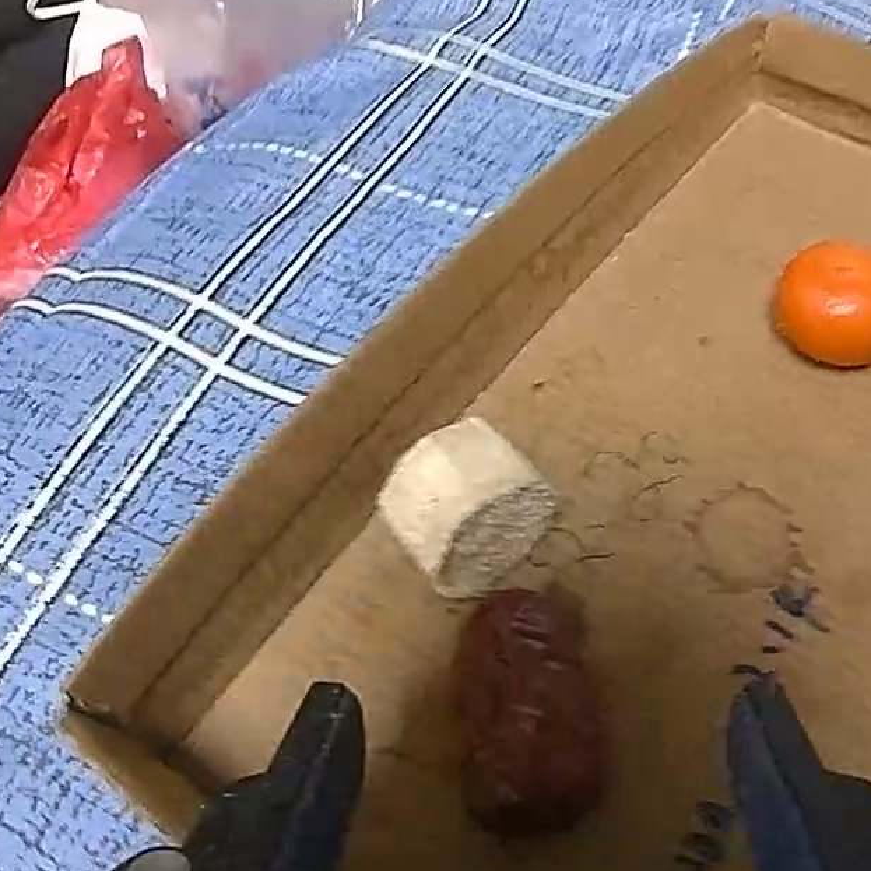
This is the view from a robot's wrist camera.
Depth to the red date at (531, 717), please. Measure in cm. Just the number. 13.4
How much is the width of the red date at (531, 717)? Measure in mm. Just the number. 24
